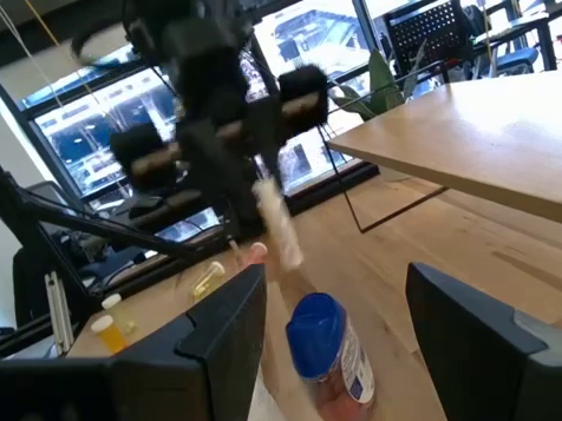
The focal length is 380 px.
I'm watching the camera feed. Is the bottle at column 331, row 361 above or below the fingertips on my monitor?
below
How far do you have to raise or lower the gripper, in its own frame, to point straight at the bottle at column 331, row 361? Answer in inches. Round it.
5 in down
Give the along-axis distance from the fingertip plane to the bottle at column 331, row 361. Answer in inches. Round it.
4 in
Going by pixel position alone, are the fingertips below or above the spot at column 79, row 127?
below
